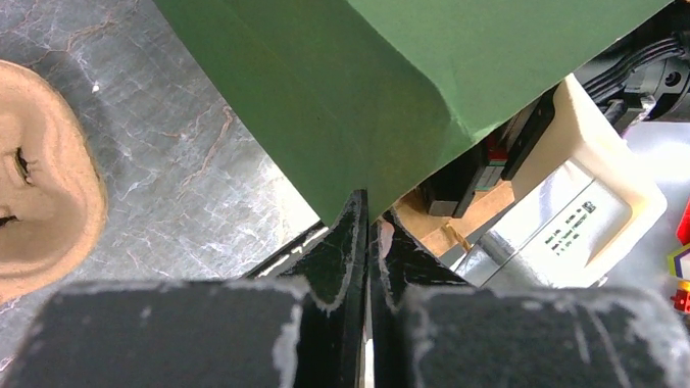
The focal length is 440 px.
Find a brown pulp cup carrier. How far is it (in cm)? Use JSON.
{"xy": [19, 193], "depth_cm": 22.5}
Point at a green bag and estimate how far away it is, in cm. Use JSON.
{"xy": [381, 17], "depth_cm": 11.0}
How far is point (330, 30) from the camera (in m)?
0.123
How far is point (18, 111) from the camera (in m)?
0.211
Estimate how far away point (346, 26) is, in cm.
11.7
